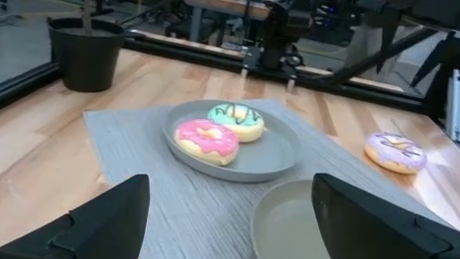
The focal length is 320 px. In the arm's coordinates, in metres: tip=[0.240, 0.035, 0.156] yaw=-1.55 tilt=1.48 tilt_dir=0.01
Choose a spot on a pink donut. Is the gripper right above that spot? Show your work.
Pink donut: pixel (204, 139)
Where the gripper would land: below the image
Error right in the image: about 0.007 m
Error up in the image: about 0.260 m
Image right, in the arm's axes = (cos(yaw), sin(yaw)) = (cos(-1.55), sin(-1.55)) = (0.021, -1.000)
Image up, in the arm's axes = (-sin(yaw), cos(yaw)) = (1.000, 0.021)
Move = error right * image right + error up * image up = 0.007 * (0.021, -1.000) + 0.260 * (1.000, 0.021) = (0.260, -0.002) m
Target = tip + move = (0.240, 0.035) + (0.260, -0.002) = (0.500, 0.033) m
Distance to move = sqrt(0.260^2 + (-0.002)^2) = 0.260 m
Lined up (within 0.02 m)? 0.260 >= 0.02, so no
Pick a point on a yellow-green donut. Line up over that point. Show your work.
Yellow-green donut: pixel (237, 121)
Where the gripper would land: below the image
Error right in the image: about 0.053 m
Error up in the image: about 0.324 m
Image right, in the arm's axes = (cos(yaw), sin(yaw)) = (cos(-1.55), sin(-1.55)) = (0.021, -1.000)
Image up, in the arm's axes = (-sin(yaw), cos(yaw)) = (1.000, 0.021)
Move = error right * image right + error up * image up = 0.053 * (0.021, -1.000) + 0.324 * (1.000, 0.021) = (0.325, -0.046) m
Target = tip + move = (0.240, 0.035) + (0.325, -0.046) = (0.565, -0.011) m
Distance to move = sqrt(0.325^2 + (-0.046)^2) = 0.328 m
Lined up to begin with (within 0.02 m)? 0.328 >= 0.02, so no
